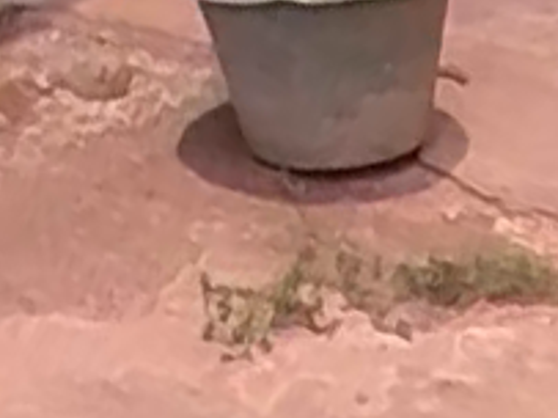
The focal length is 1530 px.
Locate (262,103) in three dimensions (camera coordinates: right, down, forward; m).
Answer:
(-0.014, -0.094, 1.366)

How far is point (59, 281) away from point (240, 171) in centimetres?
22.9

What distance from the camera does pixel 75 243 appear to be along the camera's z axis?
1353 millimetres

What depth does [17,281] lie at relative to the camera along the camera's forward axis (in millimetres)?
1295

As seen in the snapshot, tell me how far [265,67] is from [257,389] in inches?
12.83

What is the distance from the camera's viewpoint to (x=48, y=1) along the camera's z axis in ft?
5.721

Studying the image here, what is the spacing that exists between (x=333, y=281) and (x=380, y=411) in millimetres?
151

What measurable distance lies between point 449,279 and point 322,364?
0.151m

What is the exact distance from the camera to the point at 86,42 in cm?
164.3

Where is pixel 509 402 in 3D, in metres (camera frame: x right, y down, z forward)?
(0.171, 0.143, 1.128)

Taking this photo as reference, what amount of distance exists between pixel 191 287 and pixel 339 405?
180 millimetres

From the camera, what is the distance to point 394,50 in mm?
1353

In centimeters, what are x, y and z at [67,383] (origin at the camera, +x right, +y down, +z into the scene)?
(-15.8, 13.1, 114.6)

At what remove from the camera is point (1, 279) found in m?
1.302

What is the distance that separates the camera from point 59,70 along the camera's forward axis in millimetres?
1615

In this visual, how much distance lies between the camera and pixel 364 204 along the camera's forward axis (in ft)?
4.578

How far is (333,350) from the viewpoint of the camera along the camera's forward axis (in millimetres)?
1181

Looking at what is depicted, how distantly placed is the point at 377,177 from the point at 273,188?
0.097 metres
